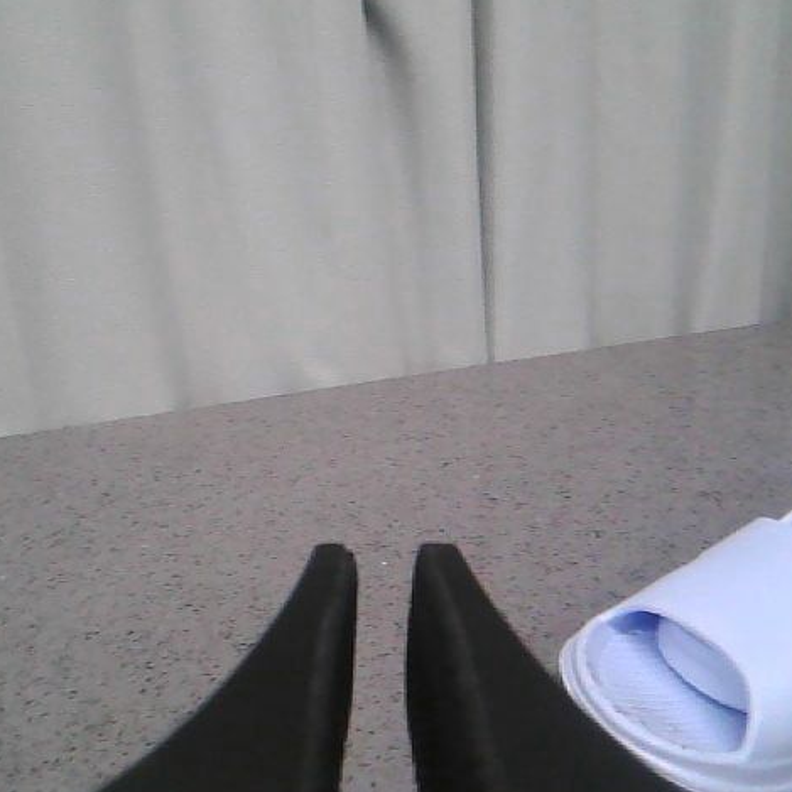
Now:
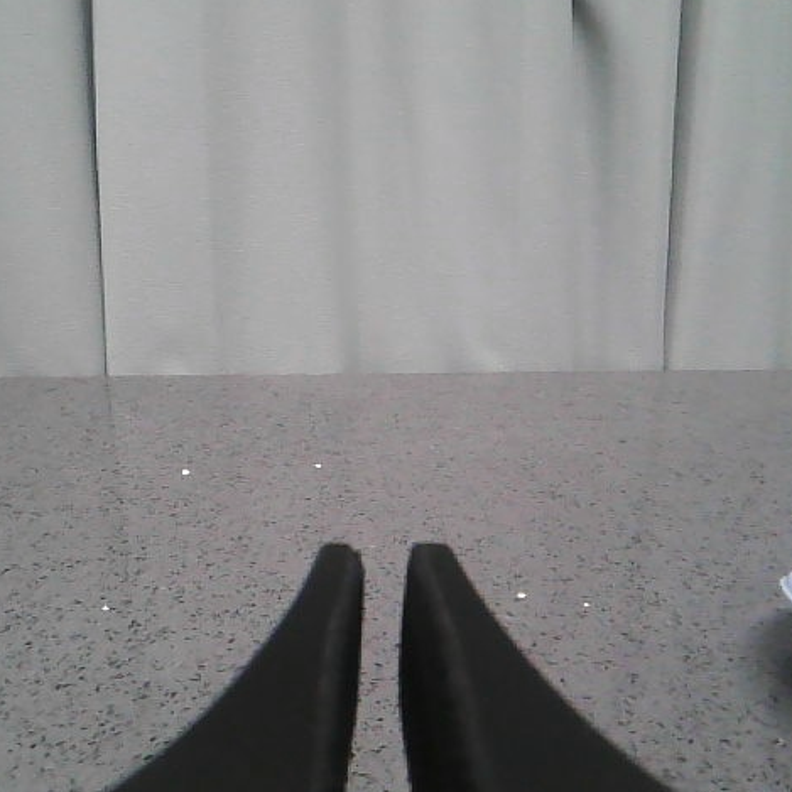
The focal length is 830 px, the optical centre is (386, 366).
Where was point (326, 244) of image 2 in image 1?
[140, 278]
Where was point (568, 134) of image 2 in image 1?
[374, 146]
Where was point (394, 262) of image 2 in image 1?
[215, 287]
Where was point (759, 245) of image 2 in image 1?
[565, 236]
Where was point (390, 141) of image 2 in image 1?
[194, 166]
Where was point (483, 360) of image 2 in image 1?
[317, 373]
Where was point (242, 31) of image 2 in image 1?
[11, 71]
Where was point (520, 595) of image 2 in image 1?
hidden
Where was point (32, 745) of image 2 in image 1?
out of view
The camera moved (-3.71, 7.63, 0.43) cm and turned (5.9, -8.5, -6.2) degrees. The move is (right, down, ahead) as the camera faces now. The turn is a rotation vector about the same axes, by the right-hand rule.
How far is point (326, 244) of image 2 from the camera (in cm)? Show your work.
In image 1: (140, 278)
Lens distortion: small
With the camera's turn undone = (140, 278) rotated by (-5.9, 8.5, 6.2) degrees = (276, 347)
Shift in y = 347 − 244 = 103 px
Pixels from centre = 347 − 366 = -19 px
Depth = (focal length × move down − pixels from centre × move ahead) ÷ shift = (830 × 7.63 − (-19) × 0.43) ÷ 103 = (6332.9 − (-8.17)) ÷ 103 = 6341.07 ÷ 103 = 61.6 cm
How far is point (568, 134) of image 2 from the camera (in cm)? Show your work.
In image 1: (374, 146)
Lens distortion: small
With the camera's turn undone = (374, 146) rotated by (-5.9, 8.5, 6.2) degrees = (516, 240)
Shift in y = 240 − 134 = 106 px
Pixels from centre = 240 − 366 = -126 px
Depth = (focal length × move down − pixels from centre × move ahead) ÷ shift = (830 × 7.63 − (-126) × 0.43) ÷ 106 = (6332.9 − (-54.18)) ÷ 106 = 6387.08 ÷ 106 = 60.3 cm
